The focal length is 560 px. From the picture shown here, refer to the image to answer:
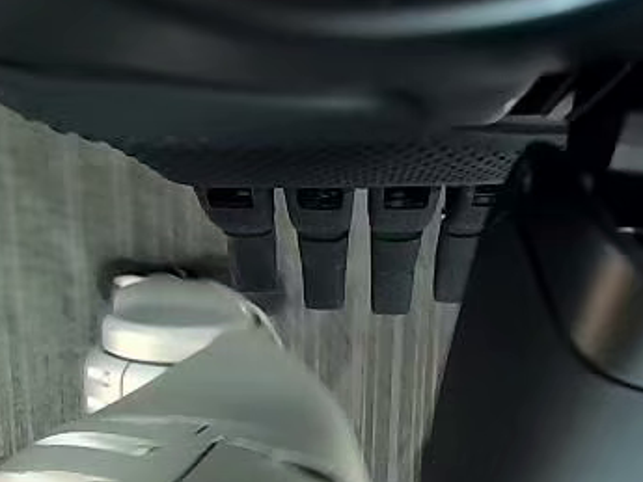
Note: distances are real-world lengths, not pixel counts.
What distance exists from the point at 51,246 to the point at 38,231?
0.02 metres

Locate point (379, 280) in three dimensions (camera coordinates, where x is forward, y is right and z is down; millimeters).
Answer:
(180, 19, 13)

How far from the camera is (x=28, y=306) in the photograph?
0.59m

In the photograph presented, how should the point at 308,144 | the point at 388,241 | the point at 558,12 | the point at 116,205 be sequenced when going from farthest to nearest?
1. the point at 116,205
2. the point at 388,241
3. the point at 308,144
4. the point at 558,12

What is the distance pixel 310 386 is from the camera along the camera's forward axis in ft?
0.42

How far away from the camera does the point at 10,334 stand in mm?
589

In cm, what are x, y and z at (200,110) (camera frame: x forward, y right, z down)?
(6.6, -1.3, -1.4)

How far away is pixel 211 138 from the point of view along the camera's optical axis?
3.01 inches

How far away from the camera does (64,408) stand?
605 mm

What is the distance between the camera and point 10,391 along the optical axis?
1.939 ft

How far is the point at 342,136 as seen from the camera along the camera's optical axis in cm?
7.3

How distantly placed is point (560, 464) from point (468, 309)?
0.02 meters

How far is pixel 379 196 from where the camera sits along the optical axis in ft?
0.46

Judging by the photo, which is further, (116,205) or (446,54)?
(116,205)

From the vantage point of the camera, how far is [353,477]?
103 mm

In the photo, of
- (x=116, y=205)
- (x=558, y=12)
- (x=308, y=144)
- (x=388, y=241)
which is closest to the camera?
(x=558, y=12)

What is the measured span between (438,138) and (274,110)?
0.03 m

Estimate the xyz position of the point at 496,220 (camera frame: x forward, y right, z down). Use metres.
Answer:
(0.061, 0.019, -0.002)

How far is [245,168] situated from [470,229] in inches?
2.66

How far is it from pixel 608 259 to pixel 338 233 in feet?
0.37

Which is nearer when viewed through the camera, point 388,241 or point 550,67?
point 550,67
